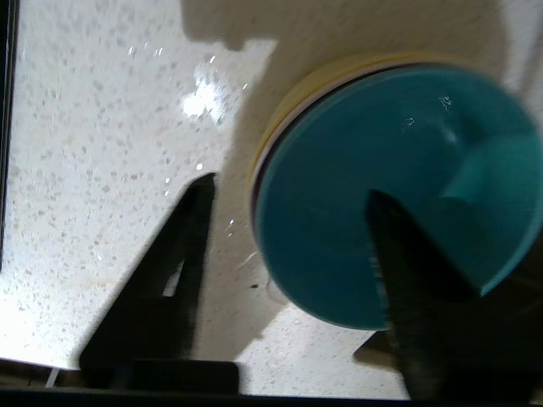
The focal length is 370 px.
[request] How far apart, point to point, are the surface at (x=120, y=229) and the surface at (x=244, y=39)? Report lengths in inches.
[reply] 5 in
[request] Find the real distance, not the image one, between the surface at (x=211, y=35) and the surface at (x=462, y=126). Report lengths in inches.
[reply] 5 in
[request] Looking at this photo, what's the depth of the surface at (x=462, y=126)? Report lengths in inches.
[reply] 6 in
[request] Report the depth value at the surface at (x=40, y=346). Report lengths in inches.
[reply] 12 in
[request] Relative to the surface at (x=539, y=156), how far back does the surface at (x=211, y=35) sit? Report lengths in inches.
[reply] 1 in
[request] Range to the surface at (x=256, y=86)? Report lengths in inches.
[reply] 7 in
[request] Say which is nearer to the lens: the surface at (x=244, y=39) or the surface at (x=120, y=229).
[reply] The surface at (x=244, y=39)
